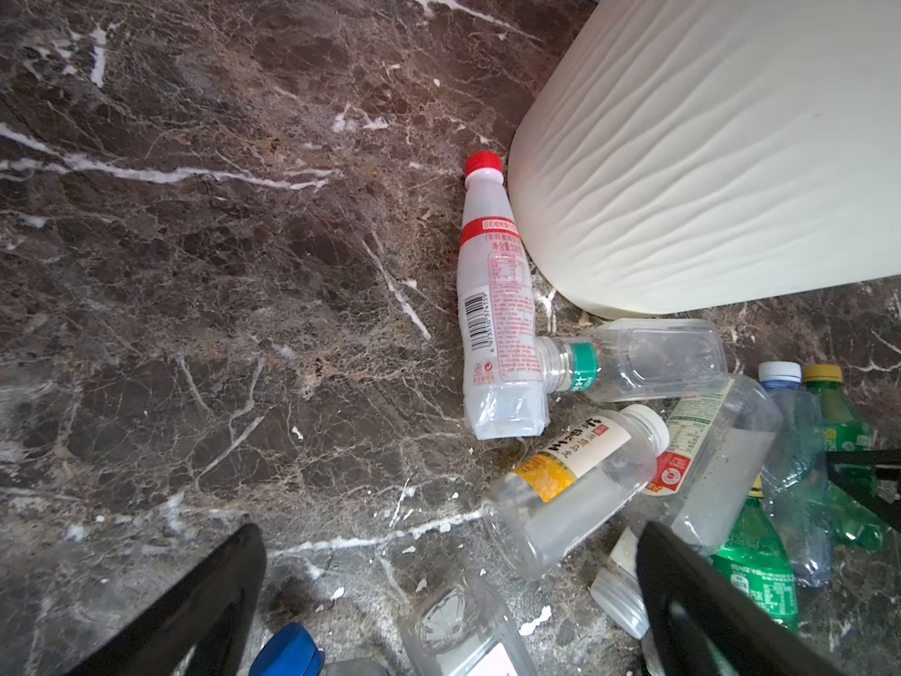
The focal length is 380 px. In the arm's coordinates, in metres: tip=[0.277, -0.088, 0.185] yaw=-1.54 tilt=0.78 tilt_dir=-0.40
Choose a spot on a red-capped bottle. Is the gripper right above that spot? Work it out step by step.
Red-capped bottle: pixel (496, 303)
Spot straight below the gripper: (350, 468)
Gap right in the picture ≈ 0.080 m
Gap up in the picture ≈ 0.099 m
Picture right, in the arm's axes = (cos(yaw), sin(yaw)) = (cos(-1.54), sin(-1.54)) = (0.031, -1.000)
Picture up, in the arm's axes = (-sin(yaw), cos(yaw)) = (1.000, 0.031)
Move = gap right × picture right + gap up × picture up = 0.080 × (0.031, -1.000) + 0.099 × (1.000, 0.031) = (0.101, -0.077) m
New position = tip + move = (0.277, -0.088) + (0.101, -0.077) = (0.378, -0.165) m
Distance to move = √(0.101² + (-0.077)²) = 0.127 m
Lined up (within 0.02 m)? 0.127 ≥ 0.02, so no
